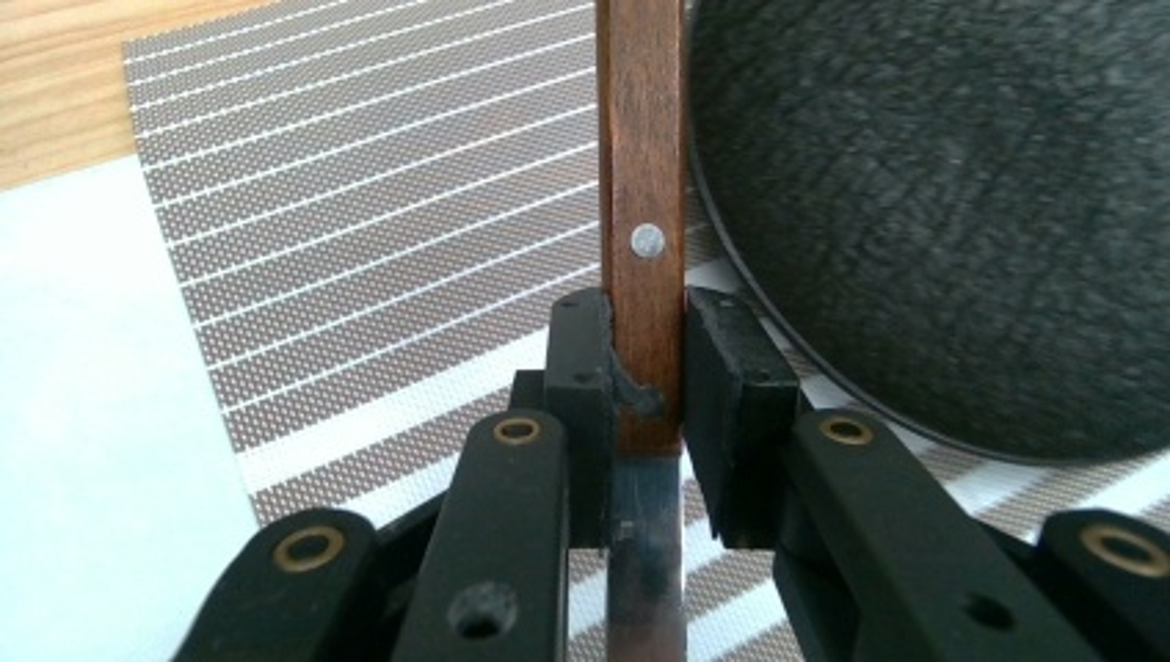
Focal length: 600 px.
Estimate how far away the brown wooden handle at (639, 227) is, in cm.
9.8
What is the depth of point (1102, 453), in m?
0.17
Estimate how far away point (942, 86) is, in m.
0.20
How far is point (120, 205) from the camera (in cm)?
17.2
